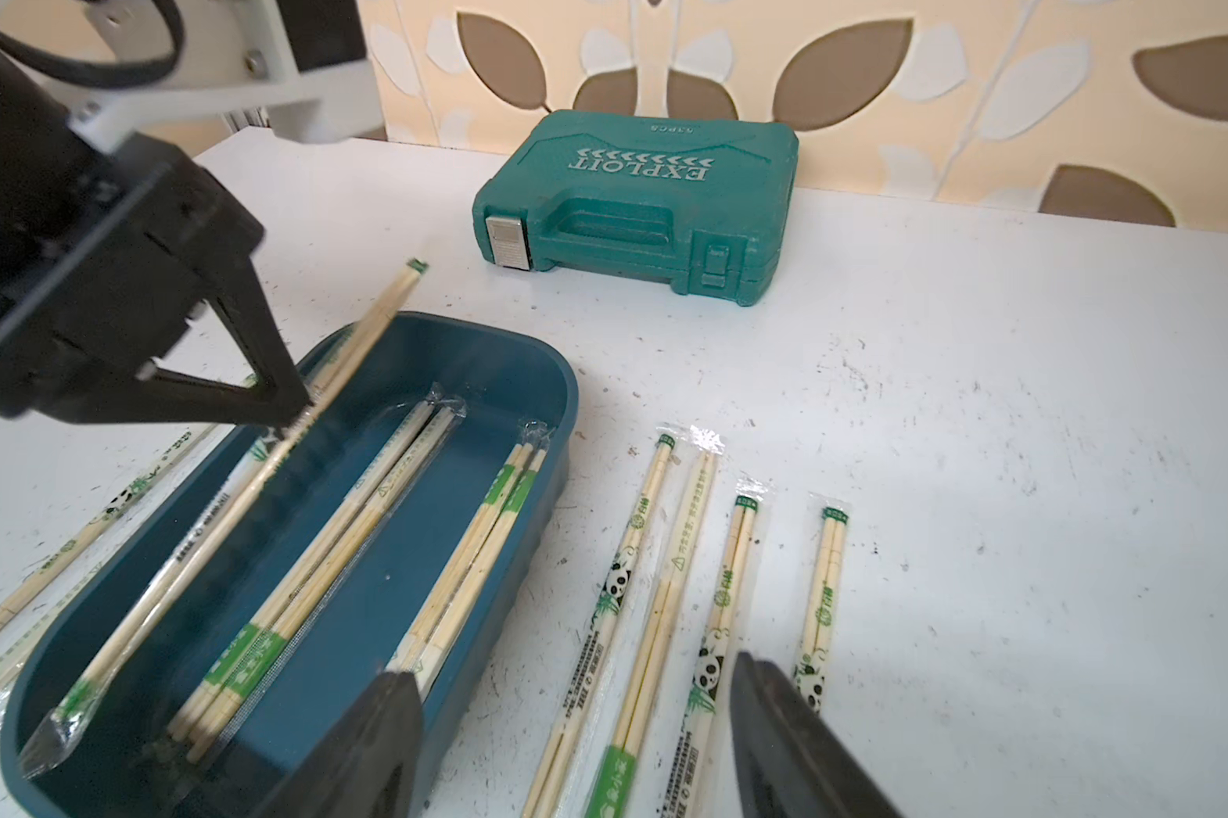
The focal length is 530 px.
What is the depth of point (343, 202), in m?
0.574
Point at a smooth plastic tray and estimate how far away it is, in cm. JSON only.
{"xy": [96, 781], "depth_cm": 20.9}
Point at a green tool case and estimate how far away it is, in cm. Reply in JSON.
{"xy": [618, 195], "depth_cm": 42.0}
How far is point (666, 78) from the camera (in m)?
0.520
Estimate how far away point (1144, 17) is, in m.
0.365
